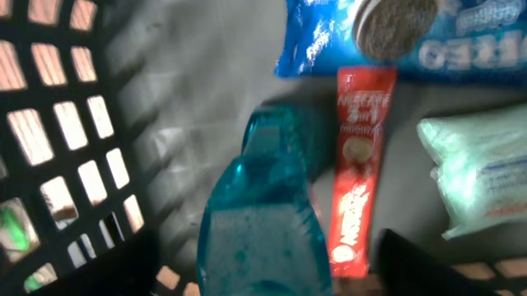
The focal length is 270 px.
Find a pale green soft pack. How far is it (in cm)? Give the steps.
Pixel: (474, 143)
Edge pixels: (471, 114), (488, 226)
Span in the image = √((488 - 471)² + (226 - 114)²) = 113 px
Real span ≈ 7.3 cm
Depth = focal length · real span / span in the image = 270 · 7.3 / 113 = 17.4 cm
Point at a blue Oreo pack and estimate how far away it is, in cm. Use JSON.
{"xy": [469, 50], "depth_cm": 14.9}
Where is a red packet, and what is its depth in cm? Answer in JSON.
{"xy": [365, 82], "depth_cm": 15.6}
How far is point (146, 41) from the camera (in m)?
0.174
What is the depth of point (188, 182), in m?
0.206
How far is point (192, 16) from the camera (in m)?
0.170
